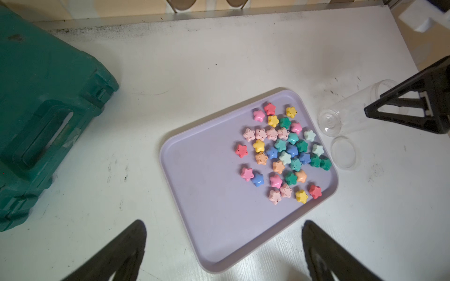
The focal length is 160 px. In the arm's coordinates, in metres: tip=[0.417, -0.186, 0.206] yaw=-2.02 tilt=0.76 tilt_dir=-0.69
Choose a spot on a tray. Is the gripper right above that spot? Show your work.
Tray: at (206, 194)
Spot straight below the gripper: (201, 200)
Gap right in the image ~ 0.009 m
Gap up in the image ~ 0.009 m
Image right, in the arm's axes = (cos(yaw), sin(yaw)) = (cos(-2.02), sin(-2.02)) = (-0.434, -0.901)
Image up, in the arm's axes = (-sin(yaw), cos(yaw)) = (0.901, -0.434)
Move = gap right * image right + gap up * image up = 0.009 * (-0.434, -0.901) + 0.009 * (0.901, -0.434) = (0.004, -0.012) m
Target = tip + move = (0.417, -0.186) + (0.004, -0.012) = (0.421, -0.198) m
Distance to move = sqrt(0.004**2 + (-0.012)**2) = 0.013 m
Lined up (within 0.02 m)? 0.013 < 0.02, so yes
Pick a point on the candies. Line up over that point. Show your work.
Candies: at (285, 158)
Spot straight below the gripper: (201, 200)
Gap right in the image ~ 0.156 m
Gap up in the image ~ 0.071 m
Image right, in the arm's axes = (cos(yaw), sin(yaw)) = (cos(-2.02), sin(-2.02)) = (-0.434, -0.901)
Image up, in the arm's axes = (-sin(yaw), cos(yaw)) = (0.901, -0.434)
Move = gap right * image right + gap up * image up = 0.156 * (-0.434, -0.901) + 0.071 * (0.901, -0.434) = (-0.004, -0.171) m
Target = tip + move = (0.417, -0.186) + (-0.004, -0.171) = (0.413, -0.357) m
Distance to move = sqrt((-0.004)**2 + (-0.171)**2) = 0.171 m
Lined up before moving (within 0.02 m)? 0.171 >= 0.02, so no
